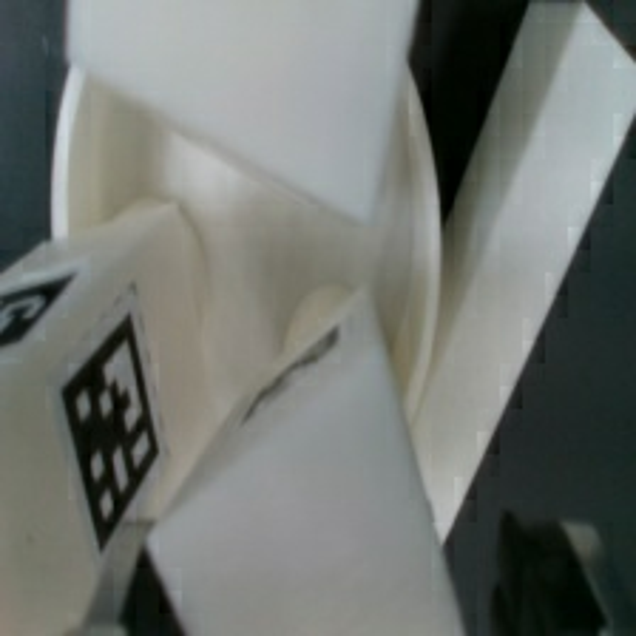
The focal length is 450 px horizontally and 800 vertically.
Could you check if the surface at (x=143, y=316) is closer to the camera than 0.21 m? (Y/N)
Y
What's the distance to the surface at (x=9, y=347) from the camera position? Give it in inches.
2.9 in
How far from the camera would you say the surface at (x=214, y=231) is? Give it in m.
0.138 m
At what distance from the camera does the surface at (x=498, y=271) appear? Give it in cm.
11.6 cm
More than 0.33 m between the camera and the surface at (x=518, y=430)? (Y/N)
N
